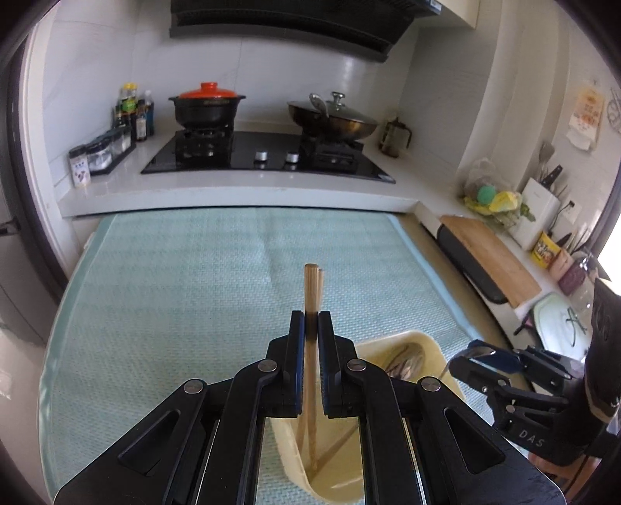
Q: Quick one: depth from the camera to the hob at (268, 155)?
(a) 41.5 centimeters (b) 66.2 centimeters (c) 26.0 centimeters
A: b
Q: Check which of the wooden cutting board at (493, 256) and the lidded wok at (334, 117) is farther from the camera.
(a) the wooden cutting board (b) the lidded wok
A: b
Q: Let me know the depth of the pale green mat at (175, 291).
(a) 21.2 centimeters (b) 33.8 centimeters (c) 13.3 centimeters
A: b
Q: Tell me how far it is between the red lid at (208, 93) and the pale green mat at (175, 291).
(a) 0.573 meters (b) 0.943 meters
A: a
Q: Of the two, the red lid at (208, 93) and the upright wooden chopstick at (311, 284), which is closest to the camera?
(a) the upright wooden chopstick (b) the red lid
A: a
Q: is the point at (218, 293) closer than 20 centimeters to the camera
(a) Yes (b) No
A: b
